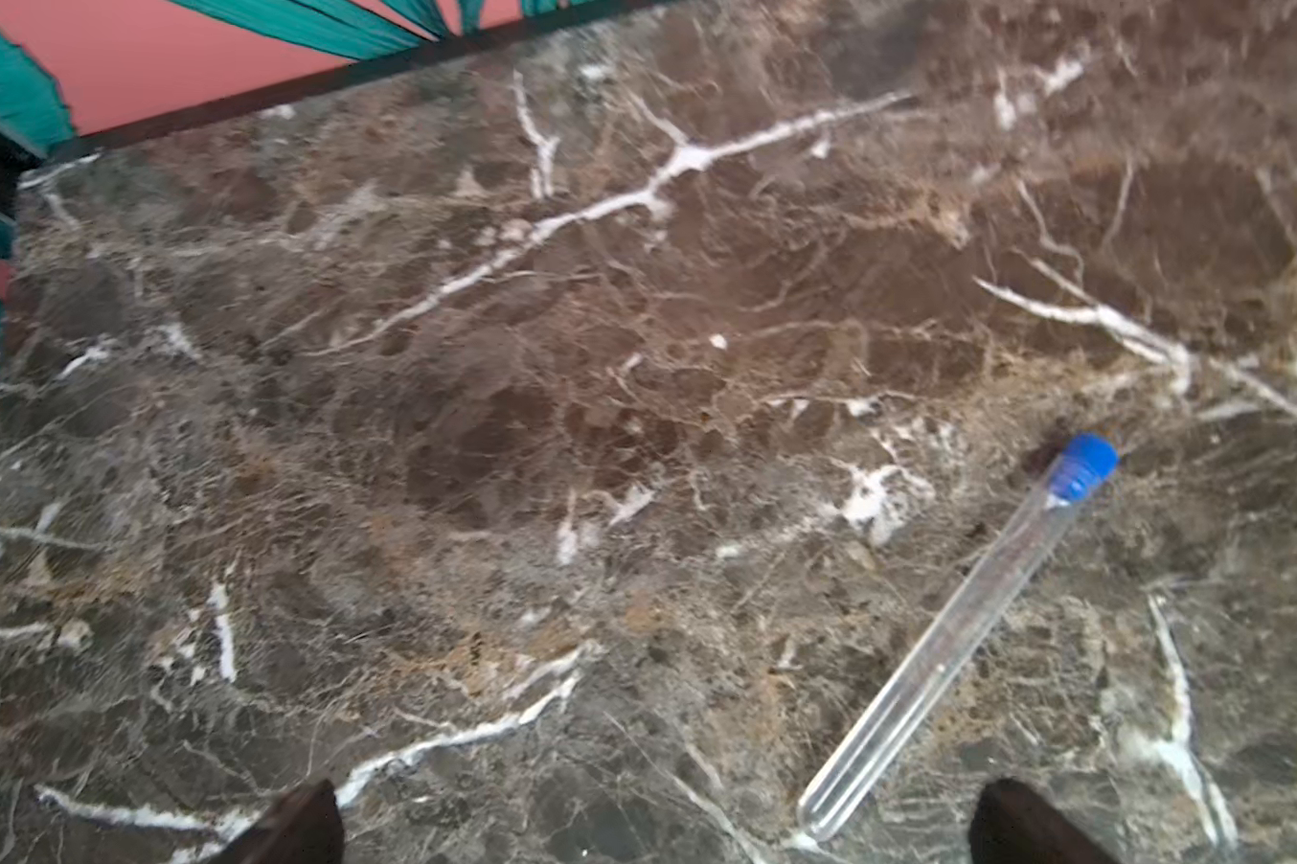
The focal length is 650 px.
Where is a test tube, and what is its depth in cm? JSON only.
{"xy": [1037, 527], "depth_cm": 23.2}
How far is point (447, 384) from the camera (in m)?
0.28
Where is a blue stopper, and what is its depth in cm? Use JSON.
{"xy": [1088, 459], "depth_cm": 22.1}
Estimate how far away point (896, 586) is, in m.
0.23
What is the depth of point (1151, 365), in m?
0.24
